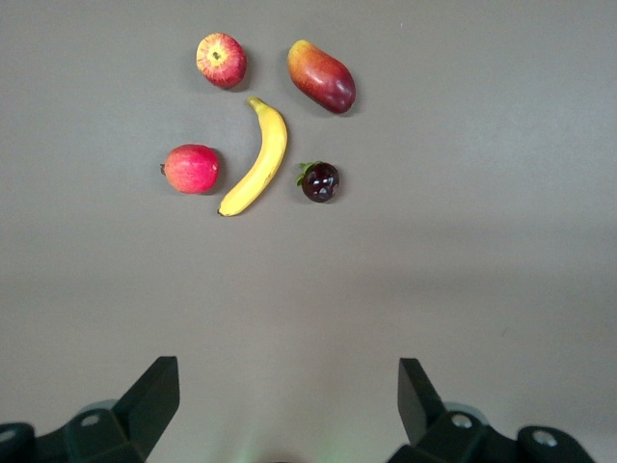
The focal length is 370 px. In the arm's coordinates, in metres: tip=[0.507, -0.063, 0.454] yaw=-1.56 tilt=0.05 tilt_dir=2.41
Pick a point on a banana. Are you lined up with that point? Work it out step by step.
Banana: at (257, 177)
Where the gripper would land: (314, 238)
Error right in the image ≈ -0.084 m
Error up in the image ≈ 0.101 m
Image right, in the arm's axes = (cos(yaw), sin(yaw)) = (cos(-1.56), sin(-1.56)) = (0.011, -1.000)
Image up, in the arm's axes = (-sin(yaw), cos(yaw)) = (1.000, 0.011)
Move = error right × image right + error up × image up = -0.084 × (0.011, -1.000) + 0.101 × (1.000, 0.011) = (0.100, 0.085) m
Target = tip + move = (0.507, -0.063) + (0.100, 0.085) = (0.607, 0.022) m
Distance to move = √(0.100² + 0.085²) = 0.131 m
Lined up (within 0.02 m)? 0.131 ≥ 0.02, so no
